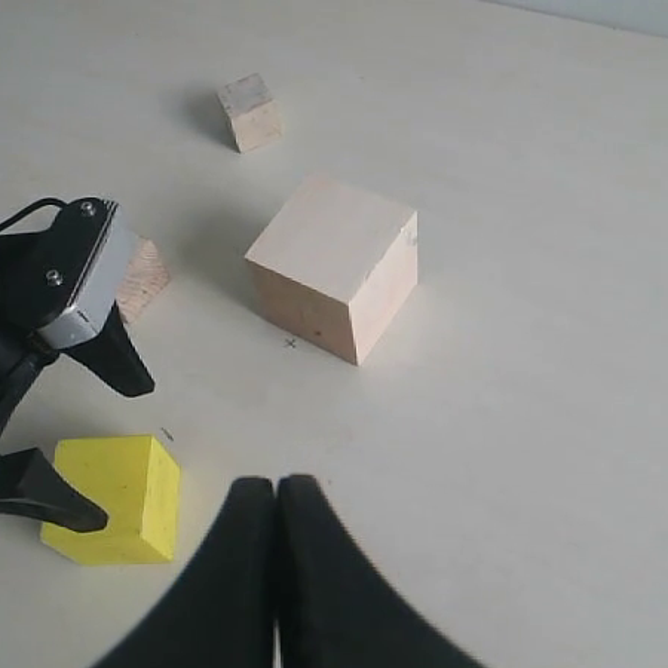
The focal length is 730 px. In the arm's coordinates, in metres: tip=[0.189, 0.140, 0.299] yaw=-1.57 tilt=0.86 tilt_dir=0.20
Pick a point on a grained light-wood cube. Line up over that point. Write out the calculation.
Grained light-wood cube: at (146, 276)
Where the gripper would land: (382, 660)
Gap right in the image ≈ -0.156 m
Gap up in the image ≈ 0.256 m
Image right, in the arm's axes = (cos(yaw), sin(yaw)) = (cos(-1.57), sin(-1.57)) = (0.001, -1.000)
Image up, in the arm's axes = (-sin(yaw), cos(yaw)) = (1.000, 0.001)
Move = gap right × image right + gap up × image up = -0.156 × (0.001, -1.000) + 0.256 × (1.000, 0.001) = (0.256, 0.156) m
Goal = tip + move = (0.189, 0.140) + (0.256, 0.156) = (0.445, 0.296) m
Length of the move = √(0.256² + 0.156²) = 0.300 m
Lined up already (within 0.02 m)? 0.300 ≥ 0.02, so no
